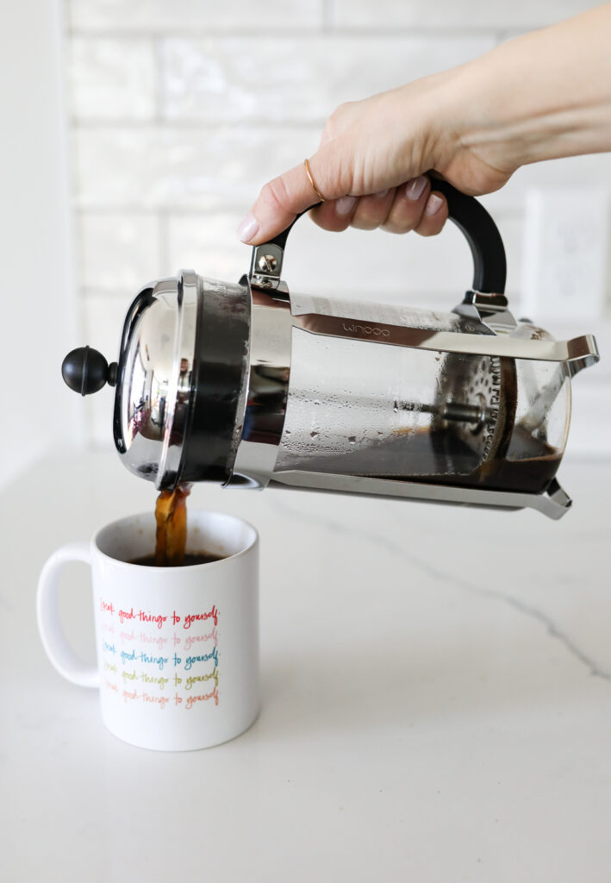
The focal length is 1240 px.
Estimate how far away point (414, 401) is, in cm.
59.5
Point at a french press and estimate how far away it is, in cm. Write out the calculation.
Position in the image: (345, 388)
Opposite edges: (62, 370), (570, 397)
Apparent size = √((570 − 62)² + (397 − 370)²) = 509 px
Real size ≈ 24.3 cm
Depth = focal length × real size / apparent size = 1240 × 24.3 / 509 = 59.2 cm
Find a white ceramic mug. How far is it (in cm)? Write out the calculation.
Position in the image: (166, 631)
Opposite edges: (129, 518), (203, 746)
Apparent size = √((203 − 129)² + (746 − 518)²) = 240 px
Real size ≈ 11.9 cm
Depth = focal length × real size / apparent size = 1240 × 11.9 / 240 = 61.5 cm
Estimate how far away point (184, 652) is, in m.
0.60
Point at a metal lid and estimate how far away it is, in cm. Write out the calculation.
Position in the image: (157, 378)
Opposite edges: (146, 477), (168, 279)
Apparent size = √((168 − 146)² + (477 − 279)²) = 199 px
Real size ≈ 9.1 cm
Depth = focal length × real size / apparent size = 1240 × 9.1 / 199 = 56.7 cm
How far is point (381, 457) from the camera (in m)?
0.60
